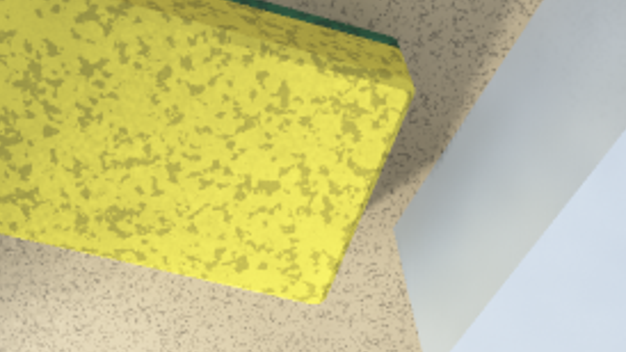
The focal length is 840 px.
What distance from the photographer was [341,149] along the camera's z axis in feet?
0.670

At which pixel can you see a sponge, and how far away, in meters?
(158, 117), 0.197 meters

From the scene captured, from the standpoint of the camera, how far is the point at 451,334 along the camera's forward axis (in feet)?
0.644

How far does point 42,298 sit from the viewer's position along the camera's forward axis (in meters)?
0.258

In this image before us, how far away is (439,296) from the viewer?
209 mm

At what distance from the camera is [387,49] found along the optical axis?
0.211 m

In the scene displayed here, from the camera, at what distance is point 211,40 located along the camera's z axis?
7.41 inches
